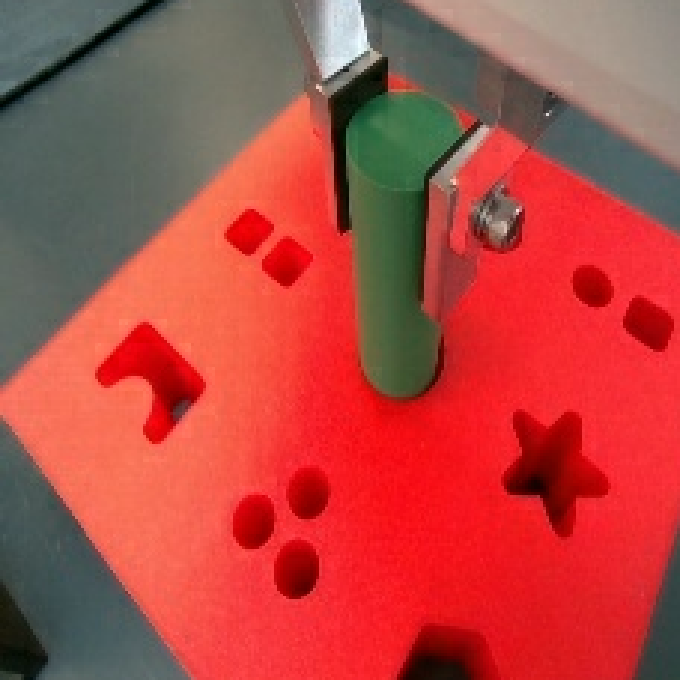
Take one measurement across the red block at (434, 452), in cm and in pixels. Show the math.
Physical size ≈ 24.6 cm
Edge pixels: (52, 341), (679, 524)
Size in the image = √((679 - 52)² + (524 - 341)²) = 653 px
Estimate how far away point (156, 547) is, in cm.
15.6
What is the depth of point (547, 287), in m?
0.201
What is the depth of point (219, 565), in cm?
15.4
